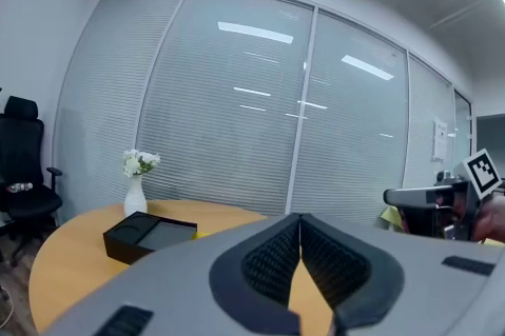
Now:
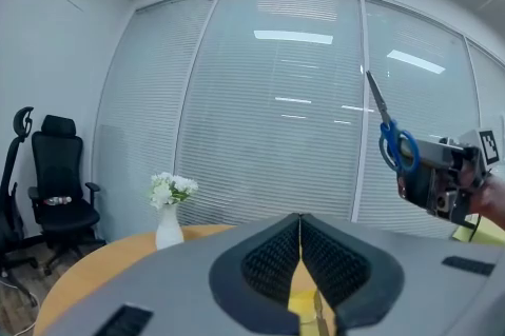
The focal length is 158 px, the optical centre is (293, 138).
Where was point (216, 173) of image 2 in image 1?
[173, 155]
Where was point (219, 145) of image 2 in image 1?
[176, 131]
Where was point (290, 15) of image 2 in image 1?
[249, 18]
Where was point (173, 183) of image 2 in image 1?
[141, 157]
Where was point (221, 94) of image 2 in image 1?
[181, 85]
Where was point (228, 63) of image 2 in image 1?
[188, 58]
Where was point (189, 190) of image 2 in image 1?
[153, 162]
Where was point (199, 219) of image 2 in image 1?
[157, 197]
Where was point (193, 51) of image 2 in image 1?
[158, 42]
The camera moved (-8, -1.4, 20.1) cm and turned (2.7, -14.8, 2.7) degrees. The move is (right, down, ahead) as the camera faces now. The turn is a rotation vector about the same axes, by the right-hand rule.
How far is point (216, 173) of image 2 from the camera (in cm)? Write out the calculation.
In image 1: (173, 155)
Lens distortion: too large to triangulate
Depth by eye: about 84.2 cm
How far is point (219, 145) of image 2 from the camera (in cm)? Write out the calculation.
In image 1: (176, 131)
Lens distortion: too large to triangulate
Depth by eye: about 85.5 cm
